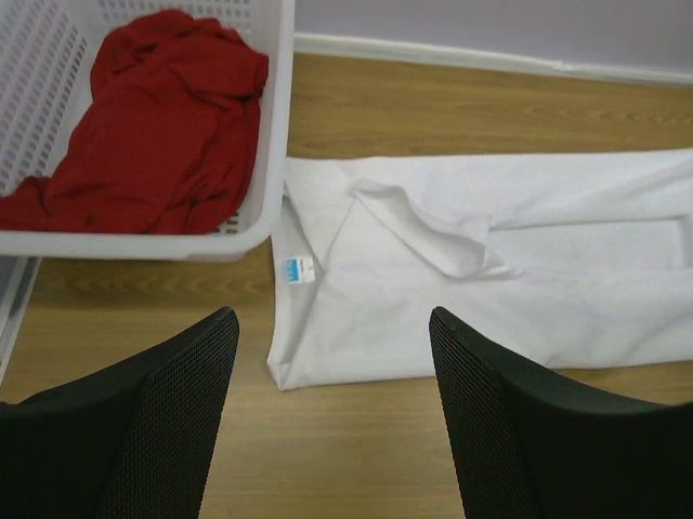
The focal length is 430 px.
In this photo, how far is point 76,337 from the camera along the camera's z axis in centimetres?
35.9

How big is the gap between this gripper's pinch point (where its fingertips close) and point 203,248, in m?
0.173

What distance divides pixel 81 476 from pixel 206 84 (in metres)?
0.440

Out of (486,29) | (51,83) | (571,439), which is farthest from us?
(486,29)

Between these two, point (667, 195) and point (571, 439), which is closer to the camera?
point (571, 439)

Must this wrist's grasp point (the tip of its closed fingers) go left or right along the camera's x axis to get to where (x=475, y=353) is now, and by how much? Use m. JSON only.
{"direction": "right", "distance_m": 0.036}

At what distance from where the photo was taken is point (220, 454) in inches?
13.13

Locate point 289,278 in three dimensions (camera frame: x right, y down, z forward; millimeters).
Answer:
(-56, 13, 397)

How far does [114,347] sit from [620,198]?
0.542 meters

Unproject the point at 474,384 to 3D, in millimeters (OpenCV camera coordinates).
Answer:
(30, 28, 100)

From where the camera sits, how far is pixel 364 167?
1.493 ft

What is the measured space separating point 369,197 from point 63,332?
30.5 centimetres

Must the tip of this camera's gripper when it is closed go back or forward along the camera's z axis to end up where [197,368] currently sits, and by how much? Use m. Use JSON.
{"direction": "back", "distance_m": 0.036}

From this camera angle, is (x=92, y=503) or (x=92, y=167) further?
(x=92, y=167)

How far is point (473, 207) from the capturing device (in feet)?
1.468

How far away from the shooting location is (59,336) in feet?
1.175

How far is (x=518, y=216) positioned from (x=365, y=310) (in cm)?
19.9

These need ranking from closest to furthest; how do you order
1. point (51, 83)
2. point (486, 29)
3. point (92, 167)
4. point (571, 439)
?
point (571, 439) → point (92, 167) → point (51, 83) → point (486, 29)

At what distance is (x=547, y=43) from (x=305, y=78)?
1.057 feet

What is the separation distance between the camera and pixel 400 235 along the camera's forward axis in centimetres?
42.4

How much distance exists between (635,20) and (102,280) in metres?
0.672

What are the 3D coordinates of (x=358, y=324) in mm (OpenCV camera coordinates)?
(9, 55, 385)

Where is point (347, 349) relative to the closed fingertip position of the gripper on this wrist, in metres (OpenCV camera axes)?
(0.004, 0.057, 0.226)

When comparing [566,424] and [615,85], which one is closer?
[566,424]

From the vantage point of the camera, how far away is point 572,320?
405mm

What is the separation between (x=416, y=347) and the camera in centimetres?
38.2

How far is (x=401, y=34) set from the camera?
0.542 m
